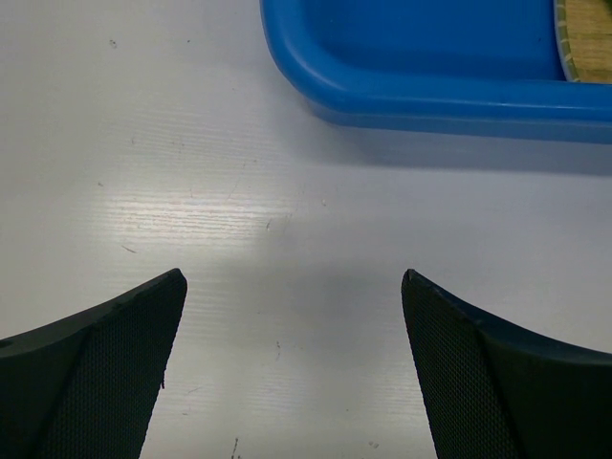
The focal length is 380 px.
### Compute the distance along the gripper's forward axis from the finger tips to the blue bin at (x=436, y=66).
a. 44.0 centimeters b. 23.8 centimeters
b

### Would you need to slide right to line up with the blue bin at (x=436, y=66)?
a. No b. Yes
b

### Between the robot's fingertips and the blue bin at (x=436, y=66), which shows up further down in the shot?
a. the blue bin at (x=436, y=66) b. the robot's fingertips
b

